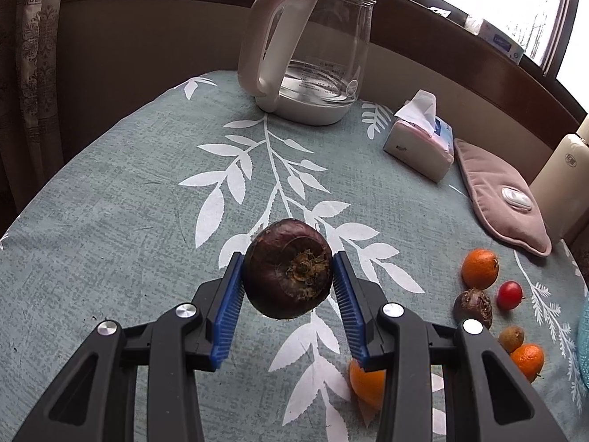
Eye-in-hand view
If the robot shifts sideways to the camera's right, does it go toward or away from the small orange at (480, 267)?
Answer: toward
If this scene were split into depth-ordered layers for compositing, would the layer for the dark purple round fruit at (286, 275) sit above the layer for the red tomato at (509, 297)?
Answer: yes
Is the list [the dark purple round fruit at (286, 275), the small orange at (480, 267)] already sorted by image x from smallest to largest, with x growing rightward?
Answer: yes
The arm nudges the red tomato at (509, 297) directly toward the dark purple round fruit at (286, 275). In which image direction does the red tomato at (509, 297) move, left or right?
Answer: left
Would a stick that only spans the distance from the camera to the red tomato at (509, 297) be long enough to touch the dark purple round fruit at (286, 275) from the camera?
Answer: yes
